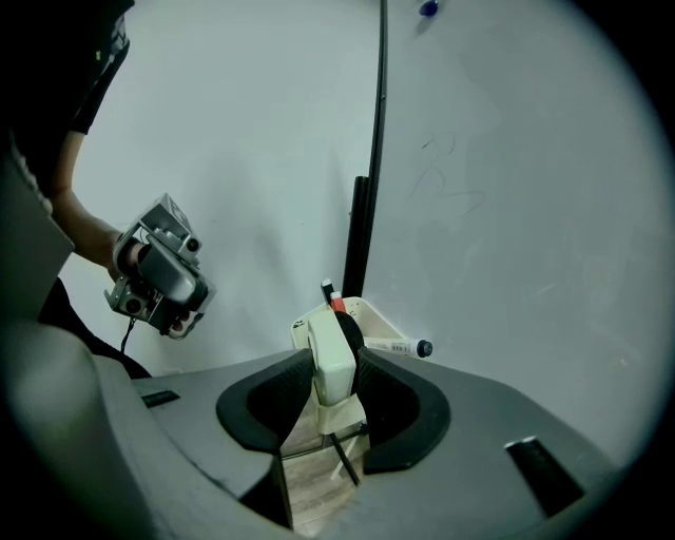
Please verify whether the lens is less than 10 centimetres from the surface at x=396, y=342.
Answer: no
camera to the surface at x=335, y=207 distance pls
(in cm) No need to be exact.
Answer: 65 centimetres
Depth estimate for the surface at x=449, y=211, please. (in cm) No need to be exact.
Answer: 10 centimetres
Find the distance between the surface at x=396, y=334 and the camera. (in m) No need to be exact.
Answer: 0.16 metres
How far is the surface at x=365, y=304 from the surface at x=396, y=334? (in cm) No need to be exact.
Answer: 6 centimetres
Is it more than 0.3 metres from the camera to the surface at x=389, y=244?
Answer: no
